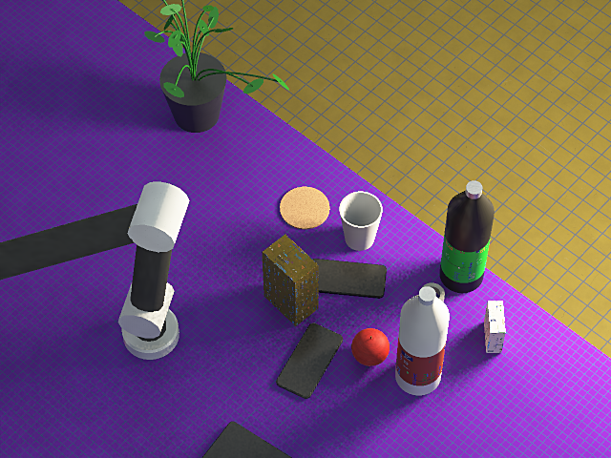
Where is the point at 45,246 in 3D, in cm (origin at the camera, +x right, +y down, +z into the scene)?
(-45.0, 3.1, 286.8)

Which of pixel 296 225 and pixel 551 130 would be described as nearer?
pixel 296 225

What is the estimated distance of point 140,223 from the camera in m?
2.79

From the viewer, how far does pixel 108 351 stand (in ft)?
10.54

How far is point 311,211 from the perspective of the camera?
3377 mm

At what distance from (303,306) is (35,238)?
578 mm

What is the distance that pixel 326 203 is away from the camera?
3.39m

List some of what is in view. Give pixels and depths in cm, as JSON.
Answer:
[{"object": "coaster", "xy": [305, 208], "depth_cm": 338.1}, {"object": "box", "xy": [495, 326], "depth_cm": 314.4}]

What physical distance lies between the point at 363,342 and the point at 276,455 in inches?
10.71

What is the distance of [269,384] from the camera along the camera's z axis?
124.88 inches

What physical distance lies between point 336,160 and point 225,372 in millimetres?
540

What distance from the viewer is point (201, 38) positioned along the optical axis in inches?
129.38

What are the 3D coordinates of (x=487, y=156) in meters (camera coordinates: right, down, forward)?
(0.469, -0.188, 4.273)

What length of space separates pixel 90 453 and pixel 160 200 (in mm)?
569

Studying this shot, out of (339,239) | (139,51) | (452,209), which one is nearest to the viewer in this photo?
(452,209)

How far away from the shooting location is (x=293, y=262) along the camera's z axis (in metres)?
3.12

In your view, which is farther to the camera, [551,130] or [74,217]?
[551,130]

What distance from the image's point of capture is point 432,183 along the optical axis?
4228 mm
